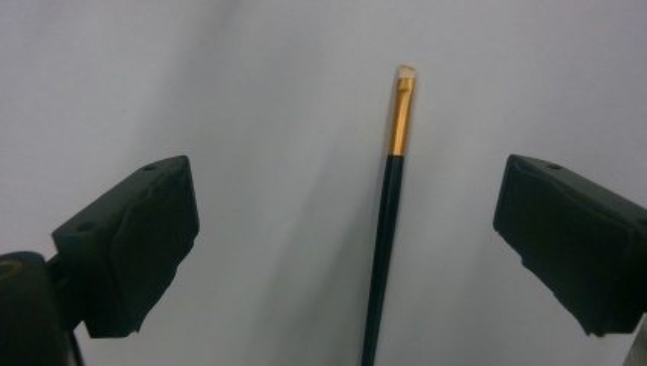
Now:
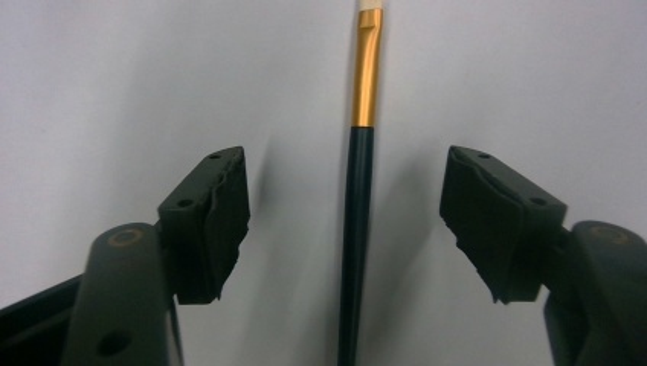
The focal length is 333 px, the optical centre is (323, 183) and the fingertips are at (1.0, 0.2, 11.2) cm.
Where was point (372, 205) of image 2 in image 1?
[399, 216]
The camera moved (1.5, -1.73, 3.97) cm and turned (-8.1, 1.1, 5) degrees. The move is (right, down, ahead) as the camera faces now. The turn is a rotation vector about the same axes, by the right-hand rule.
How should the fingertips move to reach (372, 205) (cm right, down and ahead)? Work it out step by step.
Match in image 1: (399, 216)
Lens distortion: small
Without the rotation = (399, 216) rotated by (8.1, -1.1, -5) degrees = (393, 162)
Parallax in y = 162 − 205 = -43 px
Pixels from centre = 162 − 183 = -21 px
Depth = (focal length × move down − pixels from centre × move ahead) ÷ parallax = (333 × (-1.73) − (-21) × 3.97) ÷ (-43) = (-576.09 − (-83.37)) ÷ (-43) = -492.72 ÷ (-43) = 11.5 cm
Right of the camera = (x − centre x) × depth ÷ focal length = (372 − 323) × 11.5 ÷ 333 = 1.7 cm
Down from the camera = (y − centre y) × depth ÷ focal length = (205 − 183) × 11.5 ÷ 333 = 0.8 cm
Offset = (right, down, depth) − fingertips = (1.7, 0.8, 11.5) − (1.0, 0.2, 11.2) = (0.7, 0.6, 0.3) cm
Between the fingers? yes
